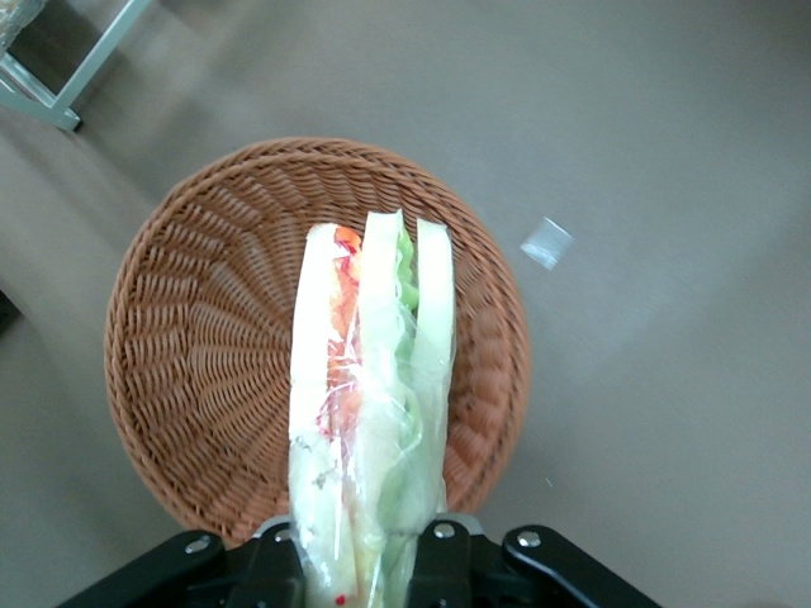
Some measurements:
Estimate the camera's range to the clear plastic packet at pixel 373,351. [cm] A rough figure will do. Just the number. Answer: 13
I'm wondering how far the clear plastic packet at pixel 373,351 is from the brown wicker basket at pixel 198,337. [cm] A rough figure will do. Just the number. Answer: 29
